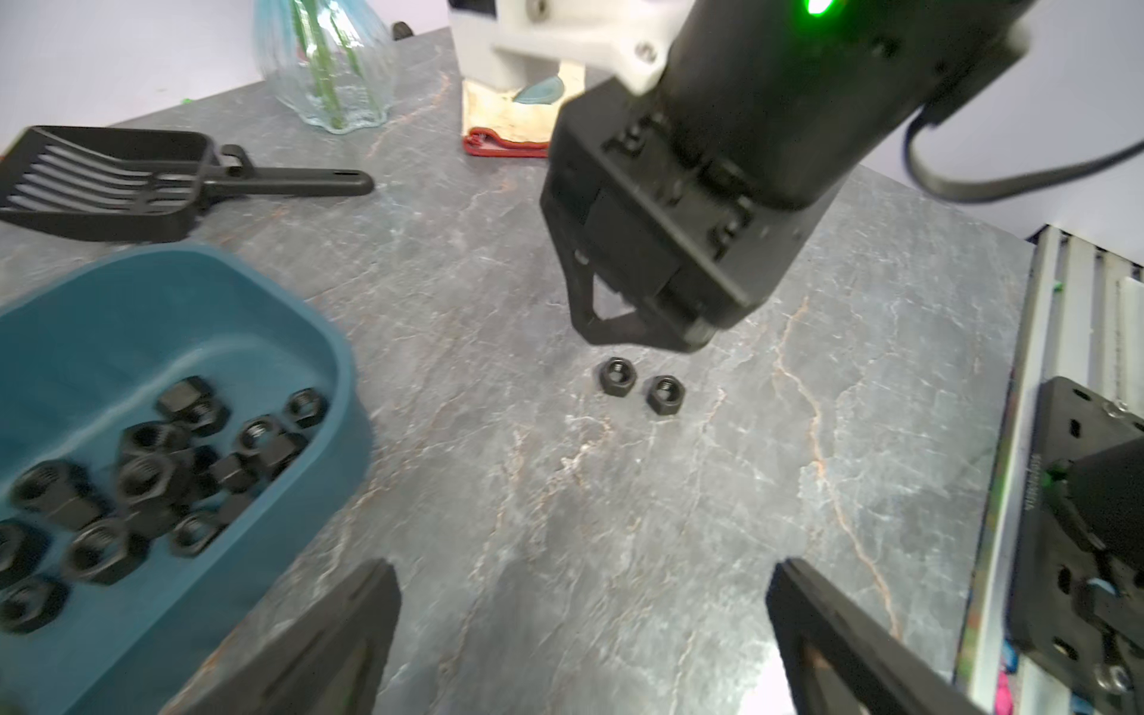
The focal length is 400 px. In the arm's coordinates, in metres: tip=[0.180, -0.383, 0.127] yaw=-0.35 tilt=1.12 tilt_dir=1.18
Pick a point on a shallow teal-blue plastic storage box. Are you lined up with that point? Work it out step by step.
Shallow teal-blue plastic storage box: at (164, 314)
Spot straight below the gripper: (556, 627)
Error right in the picture ≈ -0.221 m
Error up in the picture ≈ 0.131 m
Picture right, in the arm's axes = (cos(yaw), sin(yaw)) = (cos(-0.35), sin(-0.35)) = (0.939, -0.343)
Picture up, in the arm's axes = (-sin(yaw), cos(yaw)) = (0.343, 0.939)
Move = error right * picture right + error up * picture up = -0.221 * (0.939, -0.343) + 0.131 * (0.343, 0.939) = (-0.163, 0.199) m
New position = tip + move = (0.180, -0.383) + (-0.163, 0.199) = (0.017, -0.184) m
Length of the move = sqrt((-0.163)^2 + 0.199^2) = 0.257 m
Lined up (within 0.02 m)? 0.257 >= 0.02, so no
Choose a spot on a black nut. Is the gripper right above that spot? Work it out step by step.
Black nut: at (665, 395)
Spot straight below the gripper: (556, 627)
Error right in the picture ≈ 0.065 m
Error up in the picture ≈ 0.116 m
Picture right, in the arm's axes = (cos(yaw), sin(yaw)) = (cos(-0.35), sin(-0.35)) = (0.939, -0.343)
Picture up, in the arm's axes = (-sin(yaw), cos(yaw)) = (0.343, 0.939)
Move = error right * picture right + error up * picture up = 0.065 * (0.939, -0.343) + 0.116 * (0.343, 0.939) = (0.101, 0.087) m
New position = tip + move = (0.180, -0.383) + (0.101, 0.087) = (0.281, -0.296) m
Length of the move = sqrt(0.101^2 + 0.087^2) = 0.133 m
Lined up (within 0.02 m)? 0.133 >= 0.02, so no
